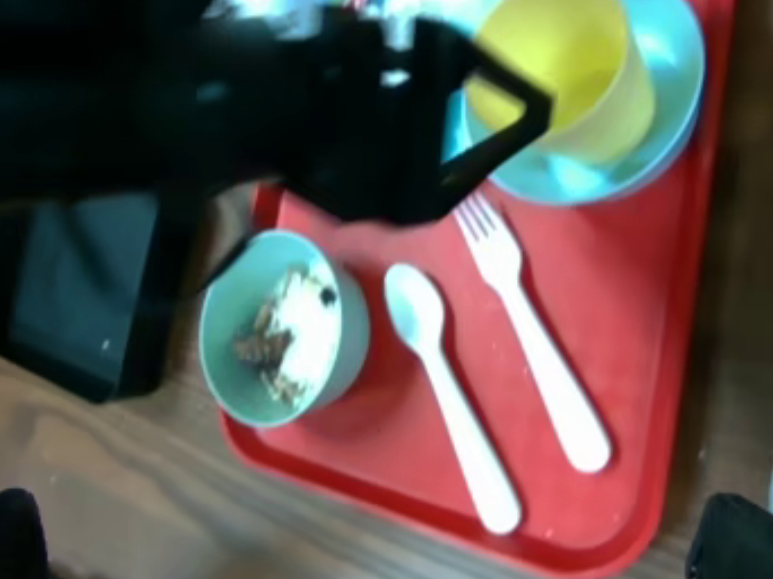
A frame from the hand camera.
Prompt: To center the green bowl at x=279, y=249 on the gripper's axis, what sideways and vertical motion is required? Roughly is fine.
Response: left: 6 centimetres; down: 12 centimetres

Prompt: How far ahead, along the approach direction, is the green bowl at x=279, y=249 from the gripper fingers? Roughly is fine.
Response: 37 centimetres

